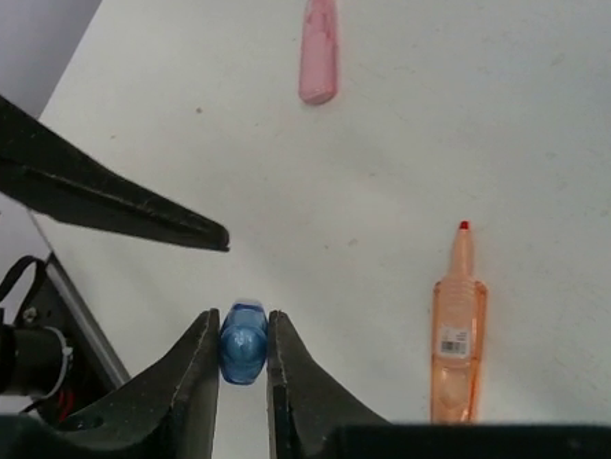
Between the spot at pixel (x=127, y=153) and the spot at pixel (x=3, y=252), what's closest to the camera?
The spot at pixel (x=127, y=153).

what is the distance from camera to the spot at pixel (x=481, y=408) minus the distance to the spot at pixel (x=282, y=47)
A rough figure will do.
-147 millimeters.

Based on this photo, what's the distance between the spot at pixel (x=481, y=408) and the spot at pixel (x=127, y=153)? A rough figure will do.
386 millimeters.

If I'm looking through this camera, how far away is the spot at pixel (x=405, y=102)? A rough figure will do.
351 millimeters.

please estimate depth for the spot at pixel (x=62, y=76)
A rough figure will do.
619 millimeters.

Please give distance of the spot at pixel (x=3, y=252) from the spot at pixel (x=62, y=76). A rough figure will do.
216 millimeters.

